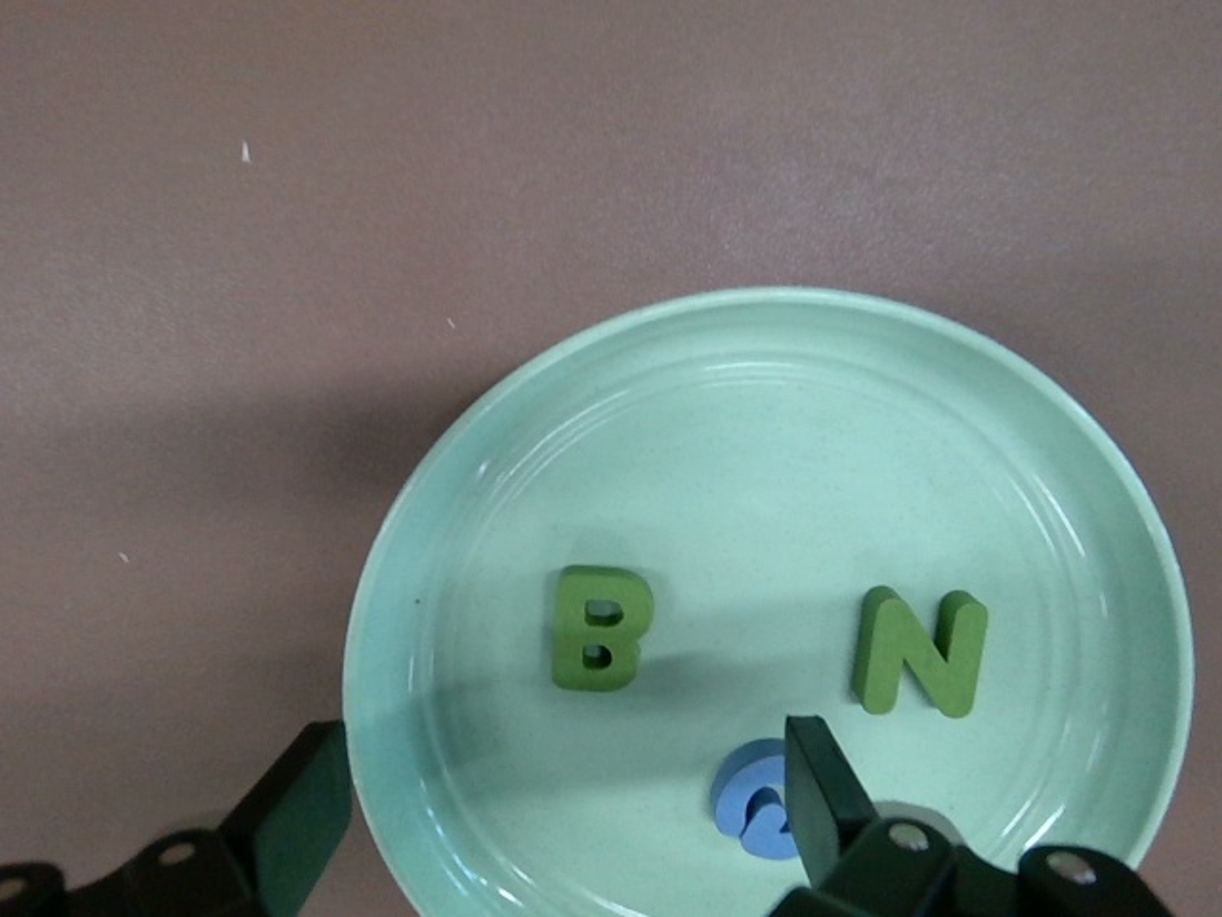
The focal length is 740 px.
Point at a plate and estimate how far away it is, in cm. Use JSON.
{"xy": [774, 453], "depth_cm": 18.4}
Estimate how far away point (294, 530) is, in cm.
19.4
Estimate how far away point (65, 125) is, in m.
0.18
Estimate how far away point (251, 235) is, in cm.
18.1
